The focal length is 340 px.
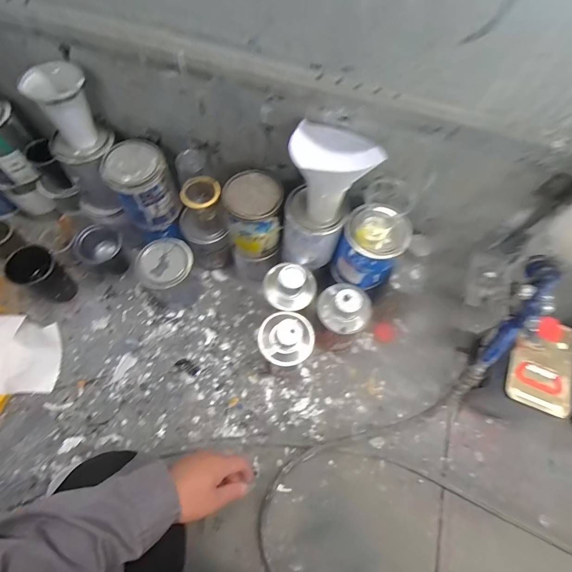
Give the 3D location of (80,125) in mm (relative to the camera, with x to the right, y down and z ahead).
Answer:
(-355, -278, 583)

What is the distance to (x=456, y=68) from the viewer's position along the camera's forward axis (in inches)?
15.34

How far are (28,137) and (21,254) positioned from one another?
239 millimetres

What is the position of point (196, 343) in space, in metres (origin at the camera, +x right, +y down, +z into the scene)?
(-0.198, 0.127, 0.744)

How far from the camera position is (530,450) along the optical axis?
695 millimetres

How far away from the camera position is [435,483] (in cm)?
66.6

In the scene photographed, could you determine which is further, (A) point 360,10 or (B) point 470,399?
(B) point 470,399

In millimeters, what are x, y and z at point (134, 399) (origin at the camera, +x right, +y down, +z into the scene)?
(-314, 235, 700)

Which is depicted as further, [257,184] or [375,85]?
[257,184]

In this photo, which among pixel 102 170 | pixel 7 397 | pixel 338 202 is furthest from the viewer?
pixel 7 397

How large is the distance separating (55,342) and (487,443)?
36.97 inches

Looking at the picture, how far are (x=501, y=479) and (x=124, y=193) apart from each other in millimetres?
915

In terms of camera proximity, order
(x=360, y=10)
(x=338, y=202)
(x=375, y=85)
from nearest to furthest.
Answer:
1. (x=360, y=10)
2. (x=375, y=85)
3. (x=338, y=202)

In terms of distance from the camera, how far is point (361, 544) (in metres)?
0.608

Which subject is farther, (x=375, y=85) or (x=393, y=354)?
(x=393, y=354)

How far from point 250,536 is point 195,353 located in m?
0.358

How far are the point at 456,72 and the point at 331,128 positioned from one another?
6.85 inches

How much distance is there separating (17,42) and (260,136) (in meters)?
0.450

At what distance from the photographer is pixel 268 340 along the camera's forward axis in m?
0.607

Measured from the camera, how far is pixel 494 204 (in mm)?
542

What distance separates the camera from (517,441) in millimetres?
703

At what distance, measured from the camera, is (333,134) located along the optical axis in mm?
506

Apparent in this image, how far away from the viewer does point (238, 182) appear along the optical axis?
23.20 inches
